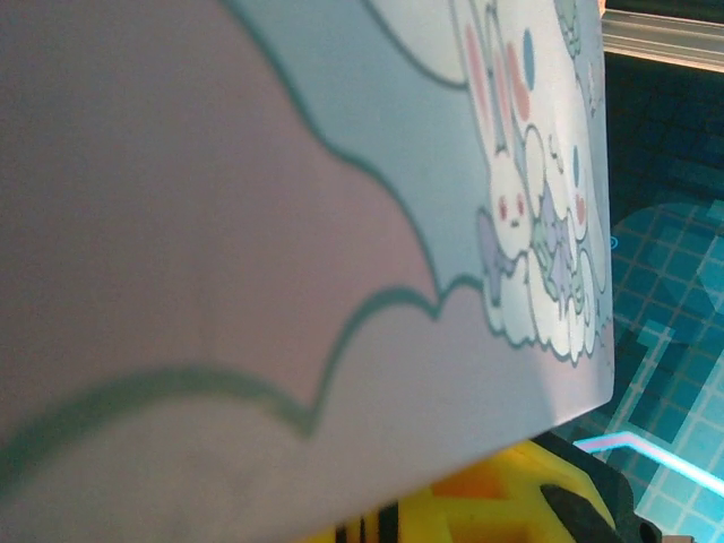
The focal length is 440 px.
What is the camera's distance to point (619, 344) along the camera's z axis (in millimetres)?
587

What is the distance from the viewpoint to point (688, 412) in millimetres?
546

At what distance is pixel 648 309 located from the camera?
0.58 meters

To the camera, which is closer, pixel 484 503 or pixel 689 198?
pixel 484 503

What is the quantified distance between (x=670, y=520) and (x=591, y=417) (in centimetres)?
14.2

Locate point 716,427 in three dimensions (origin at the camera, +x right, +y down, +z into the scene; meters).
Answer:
(0.433, 0.191, 0.532)

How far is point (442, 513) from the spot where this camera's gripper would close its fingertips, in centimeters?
3.8

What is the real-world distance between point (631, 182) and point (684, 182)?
0.06m

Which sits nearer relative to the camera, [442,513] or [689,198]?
[442,513]

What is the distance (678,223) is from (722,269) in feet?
0.25

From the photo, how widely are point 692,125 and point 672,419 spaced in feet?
1.25

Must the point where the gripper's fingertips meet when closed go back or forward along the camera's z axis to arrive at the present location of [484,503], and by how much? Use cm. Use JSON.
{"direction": "back", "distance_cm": 3.6}

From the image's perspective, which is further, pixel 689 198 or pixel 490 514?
pixel 689 198

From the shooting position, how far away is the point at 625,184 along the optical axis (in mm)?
602

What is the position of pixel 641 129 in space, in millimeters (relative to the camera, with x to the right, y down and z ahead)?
(385, -194, 598)

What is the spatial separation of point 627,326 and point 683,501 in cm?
22.0

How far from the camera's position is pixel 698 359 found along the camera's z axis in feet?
1.79

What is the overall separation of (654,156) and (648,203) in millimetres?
64

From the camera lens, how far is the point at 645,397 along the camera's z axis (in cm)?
56.7

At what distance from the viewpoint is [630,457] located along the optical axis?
1.860 ft

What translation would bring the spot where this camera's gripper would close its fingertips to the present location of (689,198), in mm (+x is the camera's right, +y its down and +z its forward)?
(426, -128, 474)

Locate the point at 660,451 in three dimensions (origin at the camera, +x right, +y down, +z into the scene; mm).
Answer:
(379, 230, 554)

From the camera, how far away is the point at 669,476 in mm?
548

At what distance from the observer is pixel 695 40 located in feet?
1.83
